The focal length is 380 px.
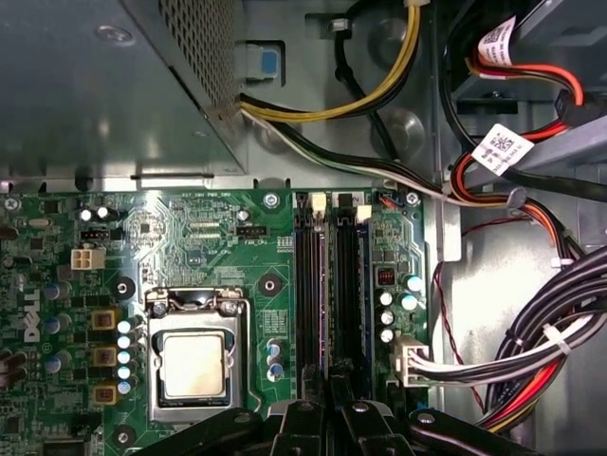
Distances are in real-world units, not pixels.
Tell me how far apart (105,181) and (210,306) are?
0.292 feet

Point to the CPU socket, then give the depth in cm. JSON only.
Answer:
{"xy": [194, 365], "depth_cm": 18.5}

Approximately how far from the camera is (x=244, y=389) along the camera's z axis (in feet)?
0.62

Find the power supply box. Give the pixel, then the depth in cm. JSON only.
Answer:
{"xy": [86, 95], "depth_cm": 9.2}

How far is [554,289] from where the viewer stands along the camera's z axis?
0.473 feet

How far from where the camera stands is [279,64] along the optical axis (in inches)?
8.20

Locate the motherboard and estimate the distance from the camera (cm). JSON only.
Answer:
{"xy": [210, 229], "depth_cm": 19.4}

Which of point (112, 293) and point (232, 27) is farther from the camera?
point (112, 293)

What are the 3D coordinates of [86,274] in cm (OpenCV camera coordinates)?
(-11.1, 2.1, 19.1)

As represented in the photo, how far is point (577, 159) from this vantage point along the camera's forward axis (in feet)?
0.36

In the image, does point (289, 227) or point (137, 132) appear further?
point (289, 227)

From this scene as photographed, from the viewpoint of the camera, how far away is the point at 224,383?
0.609 feet

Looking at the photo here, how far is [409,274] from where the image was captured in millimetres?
191

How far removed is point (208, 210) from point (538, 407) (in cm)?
21.5

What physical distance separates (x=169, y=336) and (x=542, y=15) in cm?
20.3

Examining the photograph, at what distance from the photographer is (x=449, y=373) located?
0.15 meters

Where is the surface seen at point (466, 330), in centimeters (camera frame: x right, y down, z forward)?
(9.2, 5.4, 20.9)

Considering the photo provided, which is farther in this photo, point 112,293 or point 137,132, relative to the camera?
point 112,293

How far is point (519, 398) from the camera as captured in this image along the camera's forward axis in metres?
0.14

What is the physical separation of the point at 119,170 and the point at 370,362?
0.15 meters
